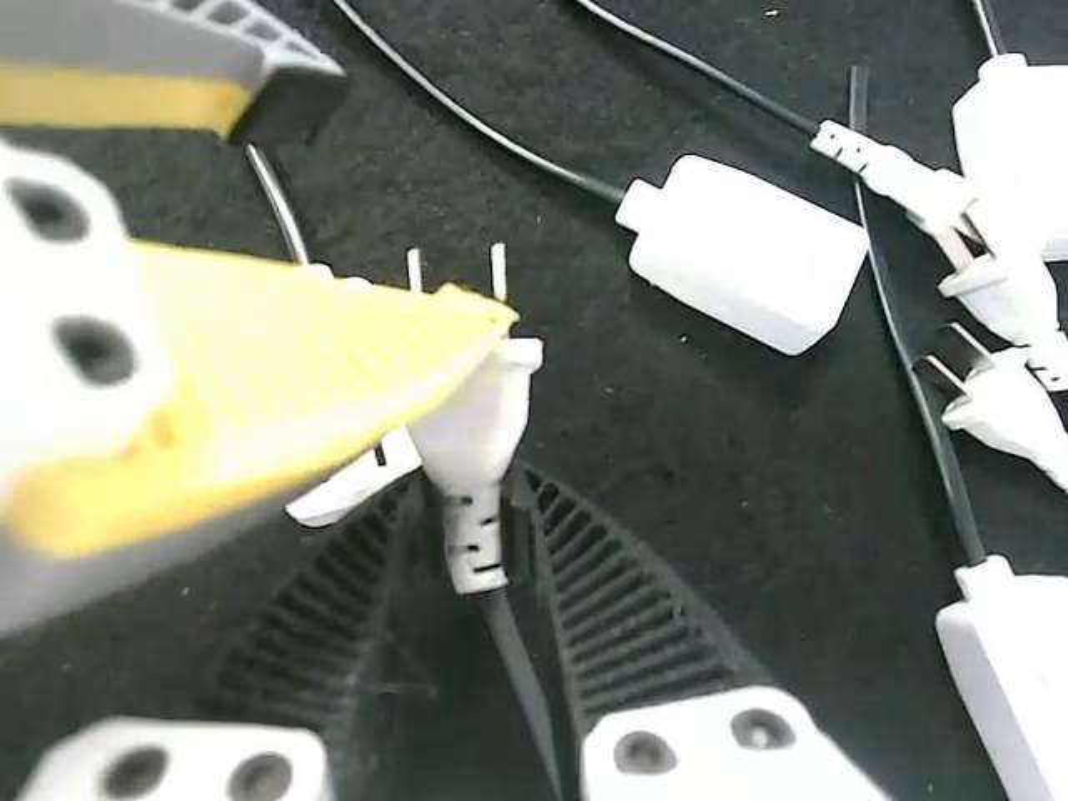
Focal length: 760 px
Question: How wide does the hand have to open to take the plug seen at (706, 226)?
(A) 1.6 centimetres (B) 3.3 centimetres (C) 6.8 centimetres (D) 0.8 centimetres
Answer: B

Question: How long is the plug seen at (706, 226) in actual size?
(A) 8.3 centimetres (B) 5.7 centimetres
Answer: B

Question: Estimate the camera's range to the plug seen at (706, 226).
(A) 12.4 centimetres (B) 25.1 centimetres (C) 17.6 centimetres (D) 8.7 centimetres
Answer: C

